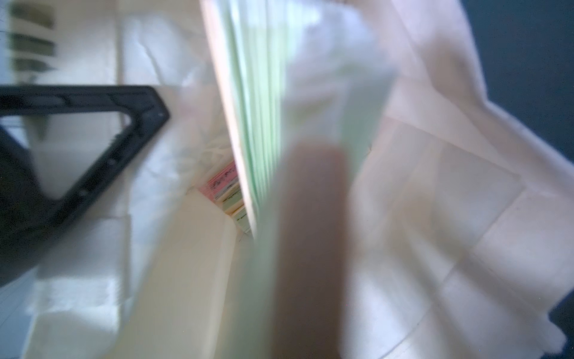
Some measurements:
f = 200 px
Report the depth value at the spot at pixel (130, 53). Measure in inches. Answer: 3.3
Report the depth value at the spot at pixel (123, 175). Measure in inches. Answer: 3.6
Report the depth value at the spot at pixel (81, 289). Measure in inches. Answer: 3.3
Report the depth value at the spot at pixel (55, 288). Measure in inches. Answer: 3.1
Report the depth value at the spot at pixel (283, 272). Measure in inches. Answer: 3.8
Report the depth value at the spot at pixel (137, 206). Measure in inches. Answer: 3.8
